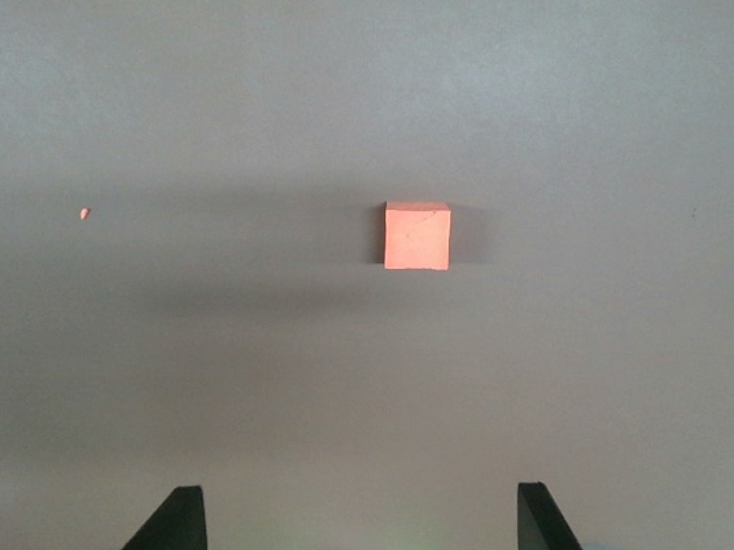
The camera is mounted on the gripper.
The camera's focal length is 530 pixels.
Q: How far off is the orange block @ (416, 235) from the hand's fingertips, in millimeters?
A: 374mm
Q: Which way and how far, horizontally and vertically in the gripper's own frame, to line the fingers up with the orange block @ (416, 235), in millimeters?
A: right by 33mm, up by 79mm
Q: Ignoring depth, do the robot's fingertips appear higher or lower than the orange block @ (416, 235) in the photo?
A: lower
